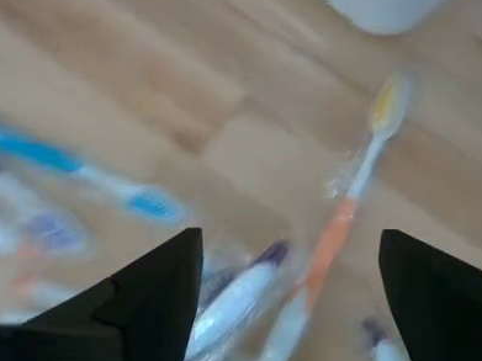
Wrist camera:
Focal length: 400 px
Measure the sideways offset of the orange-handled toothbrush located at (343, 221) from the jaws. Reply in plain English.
The side-to-side move that centers the gripper on the orange-handled toothbrush located at (343, 221) is 3.5 cm right.
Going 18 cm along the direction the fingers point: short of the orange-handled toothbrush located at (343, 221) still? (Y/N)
N.
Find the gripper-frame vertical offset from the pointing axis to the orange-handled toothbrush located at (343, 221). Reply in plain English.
The TCP, moving up or down in the tool frame to center on the orange-handled toothbrush located at (343, 221), needs to go 3.8 cm down.
